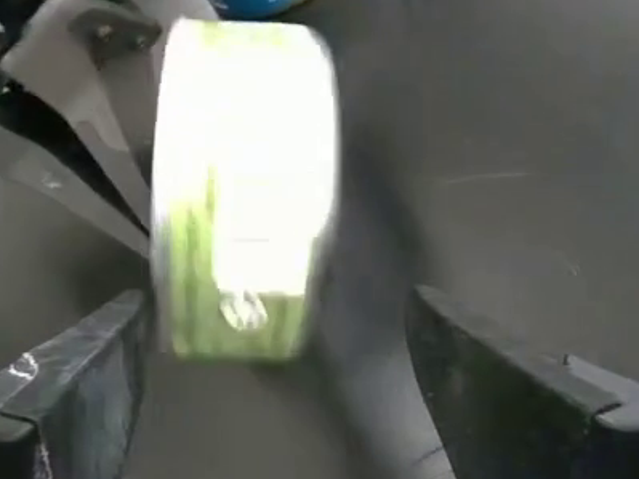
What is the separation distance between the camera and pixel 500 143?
16.6cm

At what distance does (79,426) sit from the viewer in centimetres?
6.6

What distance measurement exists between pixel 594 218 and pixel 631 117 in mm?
32

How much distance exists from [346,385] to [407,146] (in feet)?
0.259

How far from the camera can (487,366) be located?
82mm

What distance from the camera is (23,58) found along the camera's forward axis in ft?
0.425

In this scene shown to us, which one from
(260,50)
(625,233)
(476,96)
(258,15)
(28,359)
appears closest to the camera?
(28,359)

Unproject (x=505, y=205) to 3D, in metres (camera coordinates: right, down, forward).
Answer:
(0.052, -0.010, 0.158)

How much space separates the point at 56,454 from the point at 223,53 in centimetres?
9.0

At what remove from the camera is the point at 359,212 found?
0.569 ft

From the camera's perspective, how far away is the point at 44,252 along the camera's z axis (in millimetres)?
221

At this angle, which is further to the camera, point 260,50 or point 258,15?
point 258,15

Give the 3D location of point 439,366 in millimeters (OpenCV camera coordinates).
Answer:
(21, 22, 96)

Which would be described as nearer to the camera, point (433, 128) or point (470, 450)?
point (470, 450)

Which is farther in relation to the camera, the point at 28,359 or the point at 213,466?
the point at 213,466

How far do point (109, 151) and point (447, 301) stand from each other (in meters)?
0.106

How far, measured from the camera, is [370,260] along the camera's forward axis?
166mm

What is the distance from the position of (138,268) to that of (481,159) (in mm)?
128

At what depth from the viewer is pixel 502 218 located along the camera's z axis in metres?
0.157

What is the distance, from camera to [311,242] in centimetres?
11.5

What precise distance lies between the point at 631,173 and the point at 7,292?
23.8 centimetres

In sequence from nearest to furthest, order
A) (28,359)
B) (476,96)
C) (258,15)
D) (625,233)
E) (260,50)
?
1. (28,359)
2. (260,50)
3. (625,233)
4. (476,96)
5. (258,15)

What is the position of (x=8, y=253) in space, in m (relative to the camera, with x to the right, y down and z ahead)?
(-0.148, 0.007, 0.230)
